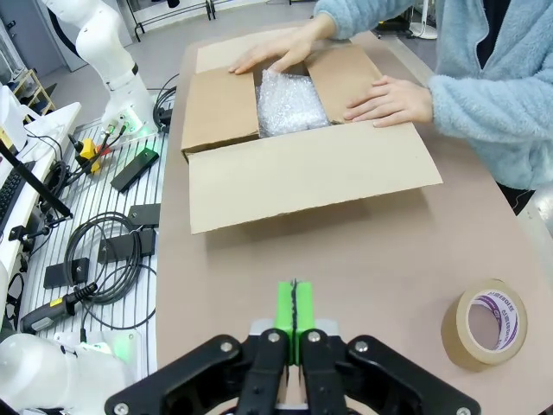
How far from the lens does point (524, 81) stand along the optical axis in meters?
0.32

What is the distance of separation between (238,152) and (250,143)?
2.4cm

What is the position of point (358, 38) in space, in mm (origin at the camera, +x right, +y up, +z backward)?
(238, 517, -785)

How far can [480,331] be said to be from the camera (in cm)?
33.1

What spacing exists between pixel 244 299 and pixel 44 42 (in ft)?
16.87

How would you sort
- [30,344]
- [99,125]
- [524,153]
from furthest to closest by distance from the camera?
1. [99,125]
2. [524,153]
3. [30,344]

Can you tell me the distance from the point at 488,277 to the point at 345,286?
8.63 inches

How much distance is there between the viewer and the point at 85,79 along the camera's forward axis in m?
3.04

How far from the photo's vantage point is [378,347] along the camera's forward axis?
0.09m

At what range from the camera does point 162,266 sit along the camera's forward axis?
45.2cm

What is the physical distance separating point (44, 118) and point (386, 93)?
128.7cm

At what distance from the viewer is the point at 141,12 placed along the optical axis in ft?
10.48

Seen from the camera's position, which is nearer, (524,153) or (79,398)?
(79,398)

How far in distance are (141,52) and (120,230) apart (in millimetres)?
3310

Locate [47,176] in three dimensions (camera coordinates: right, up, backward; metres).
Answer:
(-0.742, 0.121, -0.795)

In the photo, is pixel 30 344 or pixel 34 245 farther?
pixel 34 245

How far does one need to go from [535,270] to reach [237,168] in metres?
0.48

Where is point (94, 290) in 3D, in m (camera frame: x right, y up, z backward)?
(-0.395, -0.165, -0.573)

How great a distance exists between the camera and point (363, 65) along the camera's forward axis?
0.53 metres

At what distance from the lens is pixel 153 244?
0.64 metres

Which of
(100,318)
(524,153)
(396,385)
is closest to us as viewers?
(396,385)

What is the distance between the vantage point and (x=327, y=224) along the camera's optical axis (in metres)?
0.46
